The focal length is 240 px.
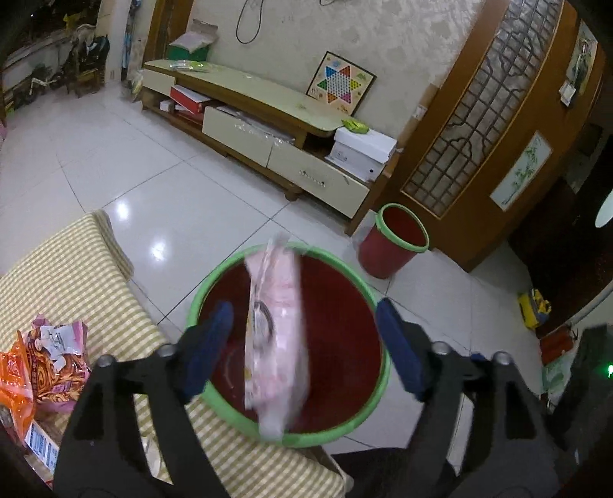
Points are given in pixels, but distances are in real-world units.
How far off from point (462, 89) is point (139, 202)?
1.519 m

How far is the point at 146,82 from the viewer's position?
3.622ft

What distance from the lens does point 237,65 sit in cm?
120.0

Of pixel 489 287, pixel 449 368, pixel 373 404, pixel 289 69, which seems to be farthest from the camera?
pixel 489 287

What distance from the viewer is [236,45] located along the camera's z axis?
1111 mm

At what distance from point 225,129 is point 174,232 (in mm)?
603

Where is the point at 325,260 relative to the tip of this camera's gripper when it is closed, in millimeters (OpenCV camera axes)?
(27, -9, 178)

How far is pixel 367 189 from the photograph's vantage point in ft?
3.044

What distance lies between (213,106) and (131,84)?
135.4 cm

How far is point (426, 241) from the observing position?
0.865 metres

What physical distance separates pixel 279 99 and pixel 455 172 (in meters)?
0.940

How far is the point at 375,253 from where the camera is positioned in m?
0.915

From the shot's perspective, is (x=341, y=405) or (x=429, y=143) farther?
(x=429, y=143)

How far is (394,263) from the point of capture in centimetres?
89.2

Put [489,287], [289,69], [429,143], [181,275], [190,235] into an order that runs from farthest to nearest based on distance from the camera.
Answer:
[489,287] > [289,69] > [429,143] > [190,235] > [181,275]

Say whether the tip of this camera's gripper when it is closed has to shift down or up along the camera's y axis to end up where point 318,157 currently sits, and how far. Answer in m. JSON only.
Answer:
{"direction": "up", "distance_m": 0.385}

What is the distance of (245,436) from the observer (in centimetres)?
16.4

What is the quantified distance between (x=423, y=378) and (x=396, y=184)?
124.7 cm

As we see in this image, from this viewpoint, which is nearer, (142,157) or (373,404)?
(373,404)

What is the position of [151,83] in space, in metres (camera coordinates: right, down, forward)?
(-1.066, -1.087, 1.097)

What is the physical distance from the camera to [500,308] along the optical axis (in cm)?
120.1

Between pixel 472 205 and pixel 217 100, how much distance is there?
148.7 cm

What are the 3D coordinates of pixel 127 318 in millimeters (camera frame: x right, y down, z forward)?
(-196, 86, 195)

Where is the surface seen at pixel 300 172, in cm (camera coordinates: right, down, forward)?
(-1.9, -30.3, 103.1)

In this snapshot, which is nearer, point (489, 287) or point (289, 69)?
point (289, 69)

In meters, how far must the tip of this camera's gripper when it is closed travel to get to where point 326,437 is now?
0.146

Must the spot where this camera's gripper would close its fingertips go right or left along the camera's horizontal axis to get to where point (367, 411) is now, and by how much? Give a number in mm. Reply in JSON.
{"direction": "right", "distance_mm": 65}
